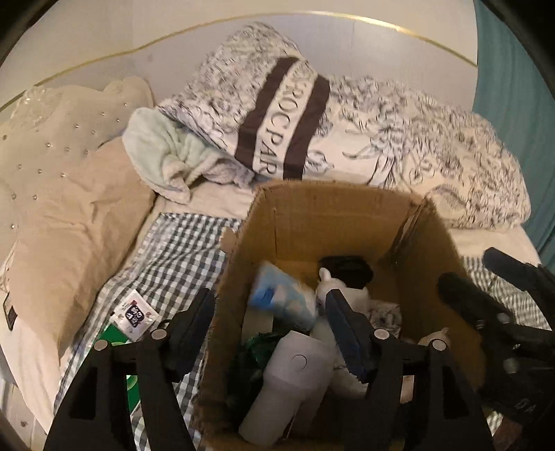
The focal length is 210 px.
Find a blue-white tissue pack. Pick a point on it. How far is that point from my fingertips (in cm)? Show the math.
Where the fingertips would meet: pixel (268, 294), depth ≈ 13.1 cm
Blue-white tissue pack: pixel (278, 293), depth ≈ 18.7 cm
Ahead = object depth - fingertip depth = 18.7 - 13.1 = 5.6 cm
Right of the fingertips ≈ 0.8 cm
Down from the fingertips ≈ 1.5 cm
Total distance = sqrt(ahead^2 + right^2 + down^2) = sqrt(5.6^2 + 0.8^2 + 1.5^2) = 5.9 cm
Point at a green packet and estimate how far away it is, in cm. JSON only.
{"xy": [112, 334], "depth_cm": 18.3}
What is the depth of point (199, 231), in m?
0.398
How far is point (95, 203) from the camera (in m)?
0.330
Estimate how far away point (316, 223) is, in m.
0.281
